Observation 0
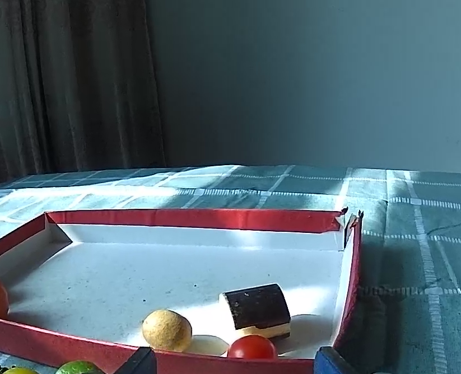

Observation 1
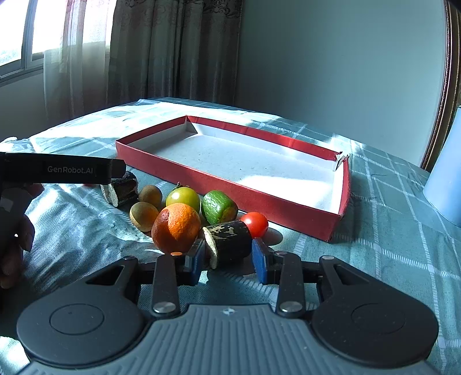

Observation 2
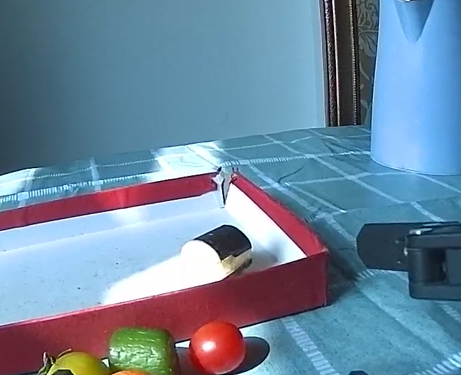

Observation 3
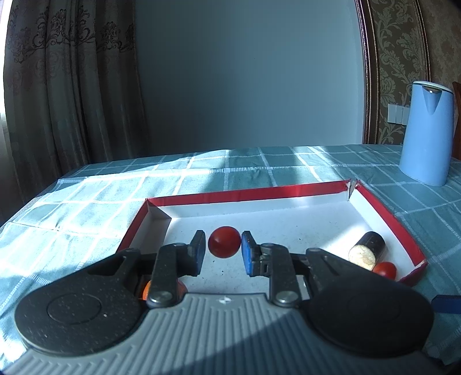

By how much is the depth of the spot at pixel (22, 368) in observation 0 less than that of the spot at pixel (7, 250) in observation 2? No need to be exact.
0.19 meters
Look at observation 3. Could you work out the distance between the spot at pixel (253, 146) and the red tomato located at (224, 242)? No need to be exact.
about 1.05 meters
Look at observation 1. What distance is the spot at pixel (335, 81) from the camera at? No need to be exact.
about 0.92 meters
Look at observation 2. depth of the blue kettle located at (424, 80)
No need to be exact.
about 0.53 meters
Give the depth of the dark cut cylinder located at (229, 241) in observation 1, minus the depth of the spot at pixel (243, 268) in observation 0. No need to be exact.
-0.18 meters
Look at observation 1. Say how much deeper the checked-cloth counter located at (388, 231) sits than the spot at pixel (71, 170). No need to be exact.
about 0.10 meters
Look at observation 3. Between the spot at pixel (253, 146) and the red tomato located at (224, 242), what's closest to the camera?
the red tomato located at (224, 242)
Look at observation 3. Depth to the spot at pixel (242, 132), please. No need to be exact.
about 1.13 meters
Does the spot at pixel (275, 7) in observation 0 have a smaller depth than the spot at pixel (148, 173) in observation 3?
no
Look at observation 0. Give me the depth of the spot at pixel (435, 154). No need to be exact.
about 1.01 meters
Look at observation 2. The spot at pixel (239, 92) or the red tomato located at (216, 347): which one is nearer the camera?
the red tomato located at (216, 347)
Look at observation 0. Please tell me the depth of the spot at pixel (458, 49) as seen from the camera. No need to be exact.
about 0.91 meters
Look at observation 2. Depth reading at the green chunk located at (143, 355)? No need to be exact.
about 0.20 meters
